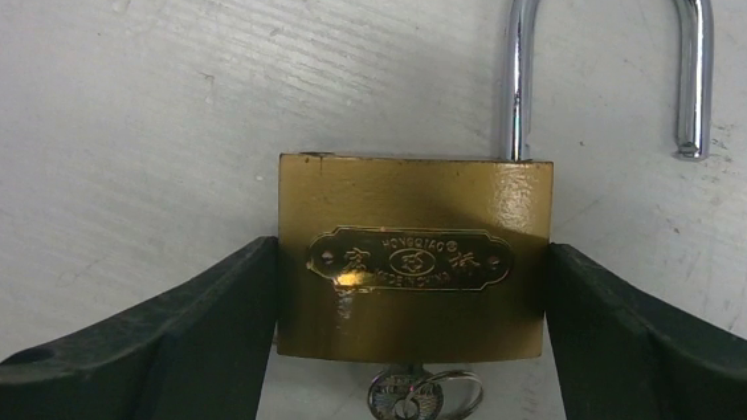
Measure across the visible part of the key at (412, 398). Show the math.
Real size ~ 2.0 cm
Edge pixels: (368, 398), (443, 398)
Size in the image = 443 - 368 = 75 px
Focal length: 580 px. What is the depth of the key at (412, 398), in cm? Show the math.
Depth = focal length * real size / size in the image = 580 * 2.0 / 75 = 15.5 cm
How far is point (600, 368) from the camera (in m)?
0.10
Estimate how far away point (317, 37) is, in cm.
14.6
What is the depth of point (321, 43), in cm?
14.6
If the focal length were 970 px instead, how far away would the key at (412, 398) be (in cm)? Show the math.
Depth = focal length * real size / size in the image = 970 * 2.0 / 75 = 25.9 cm
